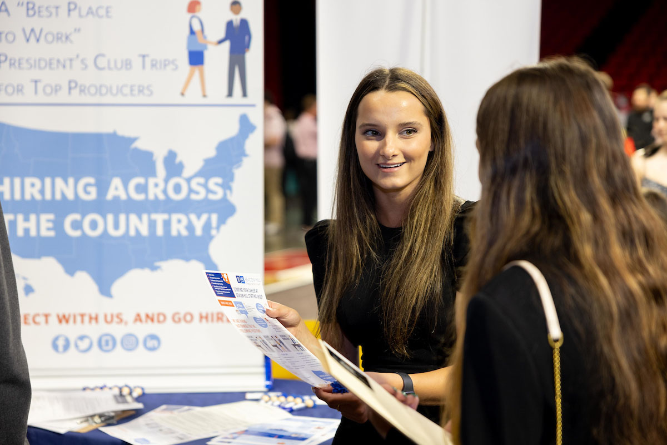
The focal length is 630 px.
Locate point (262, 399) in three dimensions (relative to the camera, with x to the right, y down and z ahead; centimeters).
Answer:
(-25, 61, 220)

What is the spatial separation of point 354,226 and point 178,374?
1.11 meters

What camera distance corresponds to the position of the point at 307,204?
10570 millimetres

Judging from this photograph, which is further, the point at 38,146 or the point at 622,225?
the point at 38,146

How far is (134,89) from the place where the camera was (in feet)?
7.91

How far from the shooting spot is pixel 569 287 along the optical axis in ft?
2.82

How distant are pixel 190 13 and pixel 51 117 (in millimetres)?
657

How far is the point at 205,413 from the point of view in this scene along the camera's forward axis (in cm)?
206

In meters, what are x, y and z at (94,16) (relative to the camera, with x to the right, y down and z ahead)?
(-0.90, -0.77, 2.38)

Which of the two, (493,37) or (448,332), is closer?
(448,332)

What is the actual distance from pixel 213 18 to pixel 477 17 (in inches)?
39.4

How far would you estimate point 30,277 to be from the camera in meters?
2.41

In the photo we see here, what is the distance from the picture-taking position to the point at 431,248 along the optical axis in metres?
1.63

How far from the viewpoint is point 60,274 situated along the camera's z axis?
241 cm

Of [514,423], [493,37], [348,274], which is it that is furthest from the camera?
[493,37]

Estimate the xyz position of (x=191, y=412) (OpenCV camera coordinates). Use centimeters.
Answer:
(-46, 62, 207)

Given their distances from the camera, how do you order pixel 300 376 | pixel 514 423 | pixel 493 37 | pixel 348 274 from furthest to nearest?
pixel 493 37 → pixel 348 274 → pixel 300 376 → pixel 514 423

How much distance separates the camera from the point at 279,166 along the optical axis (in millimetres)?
11164

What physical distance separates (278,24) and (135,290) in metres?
12.9

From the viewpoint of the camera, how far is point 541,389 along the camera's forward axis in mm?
848

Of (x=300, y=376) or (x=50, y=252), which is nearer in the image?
(x=300, y=376)

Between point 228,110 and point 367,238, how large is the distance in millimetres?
972

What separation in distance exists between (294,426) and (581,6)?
1361 cm
